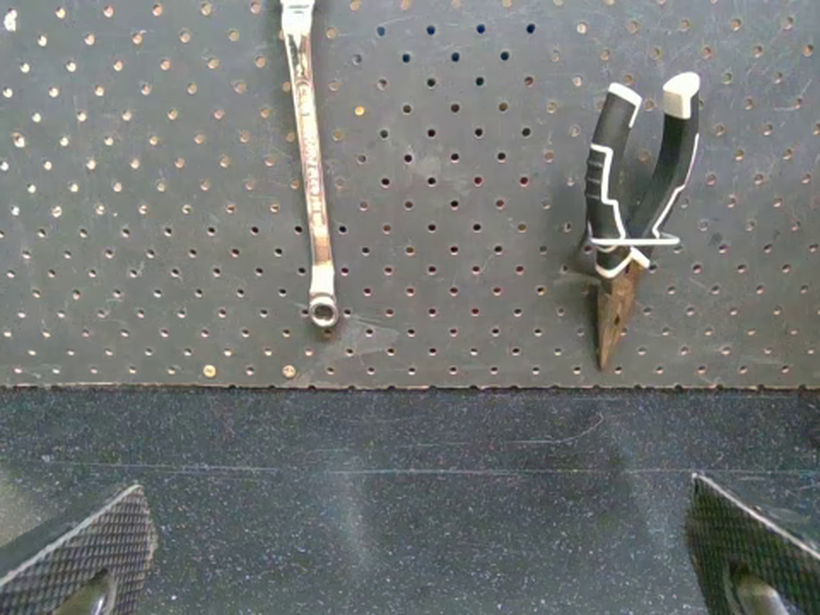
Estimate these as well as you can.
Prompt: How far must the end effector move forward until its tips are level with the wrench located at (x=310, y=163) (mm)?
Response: 236 mm

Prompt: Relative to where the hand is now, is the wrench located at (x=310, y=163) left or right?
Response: Left

